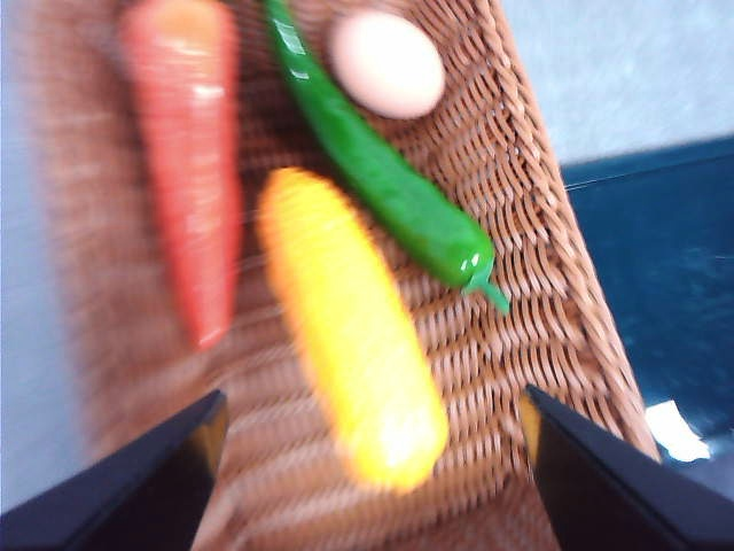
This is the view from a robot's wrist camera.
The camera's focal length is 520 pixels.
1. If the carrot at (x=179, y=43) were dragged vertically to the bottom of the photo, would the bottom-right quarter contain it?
No
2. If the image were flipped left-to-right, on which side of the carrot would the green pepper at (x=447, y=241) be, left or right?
Left
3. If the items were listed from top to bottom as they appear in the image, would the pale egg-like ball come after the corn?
No
